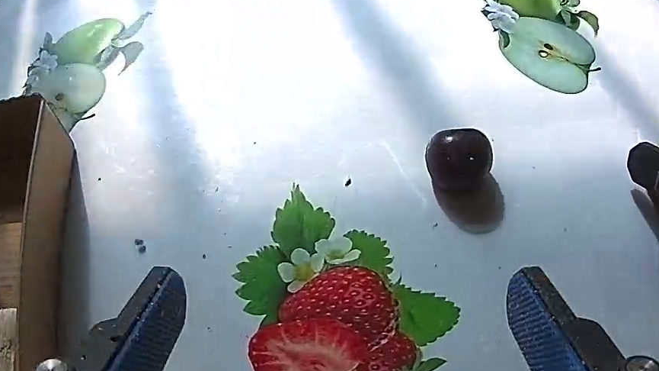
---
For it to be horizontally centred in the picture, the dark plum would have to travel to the left.
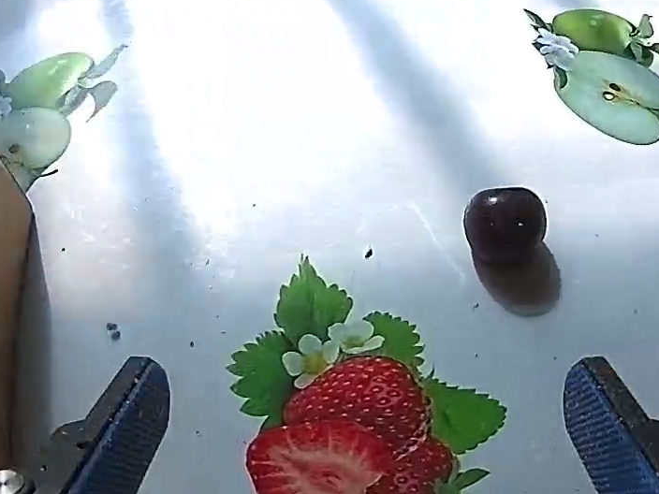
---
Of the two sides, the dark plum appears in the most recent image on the right.
